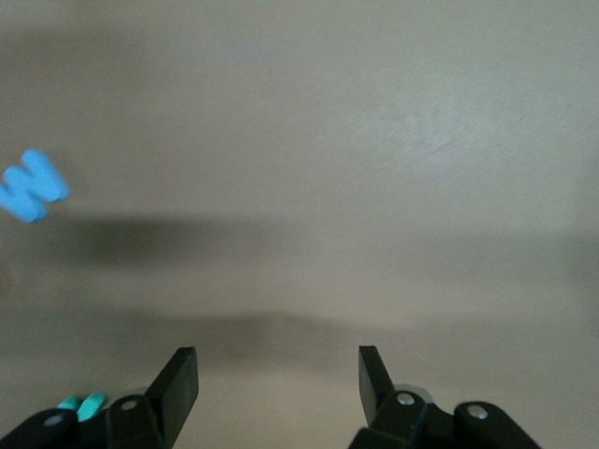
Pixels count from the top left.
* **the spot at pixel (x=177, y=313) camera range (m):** 0.232
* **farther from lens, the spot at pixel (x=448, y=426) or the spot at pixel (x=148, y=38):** spot at pixel (x=148, y=38)
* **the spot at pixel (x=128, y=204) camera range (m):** 0.223
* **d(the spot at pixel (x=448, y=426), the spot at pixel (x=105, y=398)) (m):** 0.226
